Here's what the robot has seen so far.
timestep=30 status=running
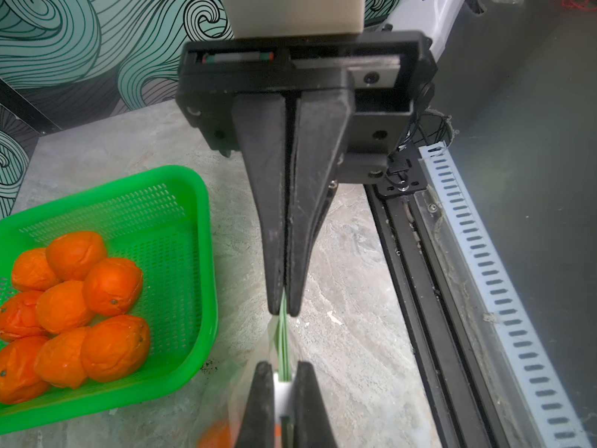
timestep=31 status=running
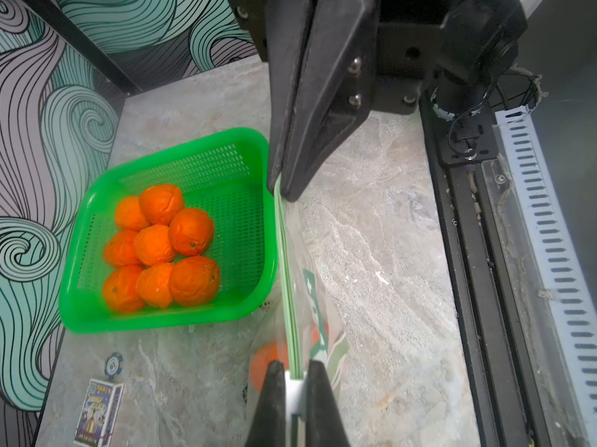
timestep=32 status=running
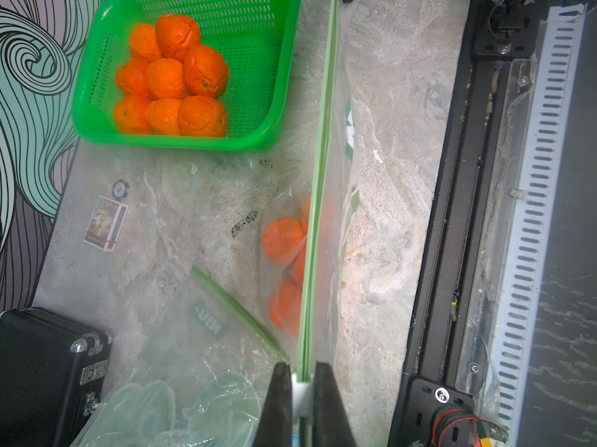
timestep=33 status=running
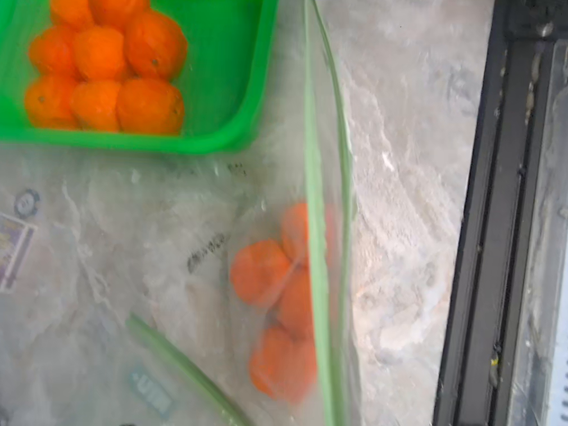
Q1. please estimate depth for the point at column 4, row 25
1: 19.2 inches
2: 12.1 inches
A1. 1

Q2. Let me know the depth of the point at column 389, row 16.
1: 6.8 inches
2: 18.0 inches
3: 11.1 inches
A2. 2

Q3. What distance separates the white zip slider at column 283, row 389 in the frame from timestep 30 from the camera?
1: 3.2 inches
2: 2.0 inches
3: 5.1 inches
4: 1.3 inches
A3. 1

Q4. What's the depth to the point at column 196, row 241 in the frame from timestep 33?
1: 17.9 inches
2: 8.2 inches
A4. 1

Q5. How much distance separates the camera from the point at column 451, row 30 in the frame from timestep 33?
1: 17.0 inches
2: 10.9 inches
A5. 1

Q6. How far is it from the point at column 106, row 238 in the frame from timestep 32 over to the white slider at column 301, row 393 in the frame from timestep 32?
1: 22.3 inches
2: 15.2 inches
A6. 1

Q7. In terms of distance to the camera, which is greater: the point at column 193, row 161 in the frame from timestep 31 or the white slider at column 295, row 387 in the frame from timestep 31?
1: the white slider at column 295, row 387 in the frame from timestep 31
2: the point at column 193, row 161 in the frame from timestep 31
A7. 2

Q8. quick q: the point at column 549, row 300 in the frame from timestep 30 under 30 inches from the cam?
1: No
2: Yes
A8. 2

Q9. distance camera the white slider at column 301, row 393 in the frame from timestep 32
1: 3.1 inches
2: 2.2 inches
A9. 1

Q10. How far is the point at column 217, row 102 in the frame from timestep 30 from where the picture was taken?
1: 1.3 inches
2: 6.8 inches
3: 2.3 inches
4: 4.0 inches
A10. 4

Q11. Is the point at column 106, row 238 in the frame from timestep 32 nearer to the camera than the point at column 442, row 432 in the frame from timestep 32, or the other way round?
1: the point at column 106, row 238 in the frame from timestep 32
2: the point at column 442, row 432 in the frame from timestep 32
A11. 2

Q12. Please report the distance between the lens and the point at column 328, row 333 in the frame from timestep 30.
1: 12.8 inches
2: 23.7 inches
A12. 1

